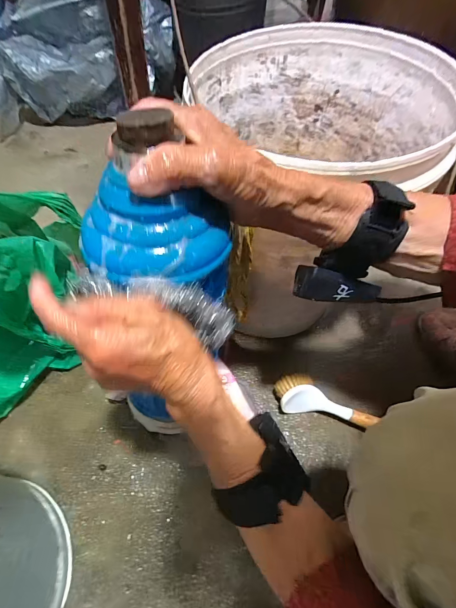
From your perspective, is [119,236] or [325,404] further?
[325,404]

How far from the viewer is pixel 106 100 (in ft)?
3.140

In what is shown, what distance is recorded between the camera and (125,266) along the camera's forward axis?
8.29 inches

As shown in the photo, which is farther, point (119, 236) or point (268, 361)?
point (268, 361)

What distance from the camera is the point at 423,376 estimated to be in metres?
0.520

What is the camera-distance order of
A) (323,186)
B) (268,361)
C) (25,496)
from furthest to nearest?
1. (268,361)
2. (25,496)
3. (323,186)

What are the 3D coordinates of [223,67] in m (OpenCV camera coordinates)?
(-0.013, -0.291, 0.436)

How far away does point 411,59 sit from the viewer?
1.387ft

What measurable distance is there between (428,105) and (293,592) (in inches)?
19.52

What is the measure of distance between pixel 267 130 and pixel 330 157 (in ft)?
0.355

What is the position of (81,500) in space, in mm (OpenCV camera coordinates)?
(-213, 288, 371)

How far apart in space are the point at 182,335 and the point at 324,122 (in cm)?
45.8

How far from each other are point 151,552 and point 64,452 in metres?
0.194

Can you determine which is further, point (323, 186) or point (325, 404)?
point (325, 404)

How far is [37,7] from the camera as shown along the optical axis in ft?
2.709

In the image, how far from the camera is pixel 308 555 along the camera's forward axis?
0.173 m

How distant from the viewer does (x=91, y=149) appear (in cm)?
89.3

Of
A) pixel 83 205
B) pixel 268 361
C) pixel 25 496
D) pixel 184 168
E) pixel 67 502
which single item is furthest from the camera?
pixel 83 205

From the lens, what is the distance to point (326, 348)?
55.6 cm

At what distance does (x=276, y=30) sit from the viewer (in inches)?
17.58

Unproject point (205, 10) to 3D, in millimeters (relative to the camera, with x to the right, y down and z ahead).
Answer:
(-73, -713, 875)

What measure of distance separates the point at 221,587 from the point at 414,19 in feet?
3.916

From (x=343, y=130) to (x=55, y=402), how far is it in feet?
2.008
